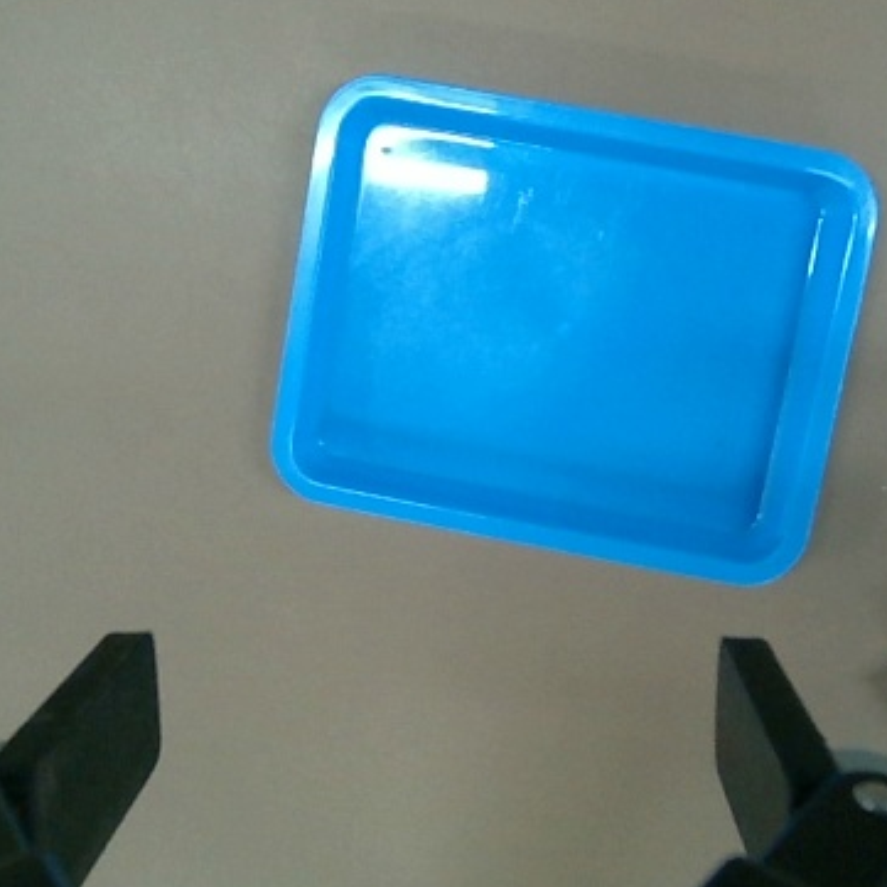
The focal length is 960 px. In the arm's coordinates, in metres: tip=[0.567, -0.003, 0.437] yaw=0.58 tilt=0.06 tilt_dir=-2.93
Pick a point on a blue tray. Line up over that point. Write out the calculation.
Blue tray: at (573, 320)
Where the gripper would land: (524, 382)
Gap right in the image: about 0.031 m
Gap up in the image: about 0.038 m
Image right, in the arm's axes = (cos(yaw), sin(yaw)) = (cos(0.58), sin(0.58)) = (0.836, 0.548)
Image up, in the arm's axes = (-sin(yaw), cos(yaw)) = (-0.548, 0.836)
Move = gap right * image right + gap up * image up = 0.031 * (0.836, 0.548) + 0.038 * (-0.548, 0.836) = (0.005, 0.049) m
Goal = tip + move = (0.567, -0.003) + (0.005, 0.049) = (0.572, 0.046) m
Distance to move = sqrt(0.005^2 + 0.049^2) = 0.049 m
Lined up to begin with (within 0.02 m)? 0.049 >= 0.02, so no
